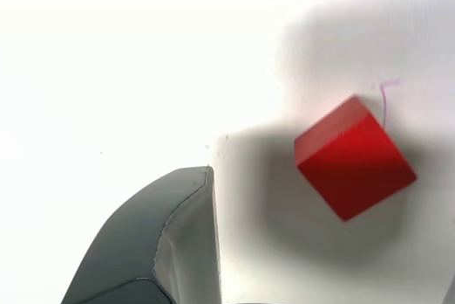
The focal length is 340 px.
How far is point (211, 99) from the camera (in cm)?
19.3
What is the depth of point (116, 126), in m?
0.212
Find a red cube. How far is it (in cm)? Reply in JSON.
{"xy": [346, 155], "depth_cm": 15.5}
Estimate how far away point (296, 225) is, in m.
0.220
